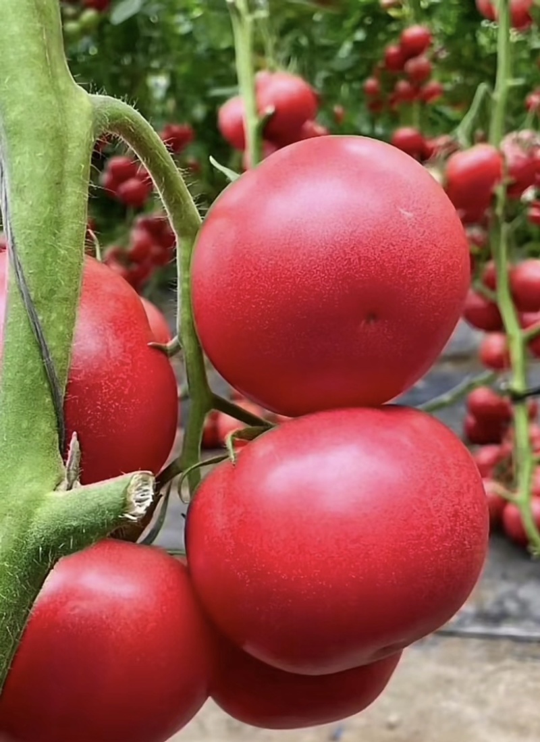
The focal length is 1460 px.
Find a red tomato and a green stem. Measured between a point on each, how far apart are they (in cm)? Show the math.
Red tomato: at (338, 538), depth ≈ 38.8 cm
Green stem: at (185, 241), depth ≈ 42.9 cm
Gap in the image plane ≈ 9.3 cm
Depth gap = 42.9 - 38.8 = 4.1 cm
Distance = √(gap in the image plane² + depth gap²) = √(9.3² + 4.1²) = 10.2 cm
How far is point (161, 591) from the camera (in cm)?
40.8
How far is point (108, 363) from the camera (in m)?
0.402
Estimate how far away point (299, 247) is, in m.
0.397
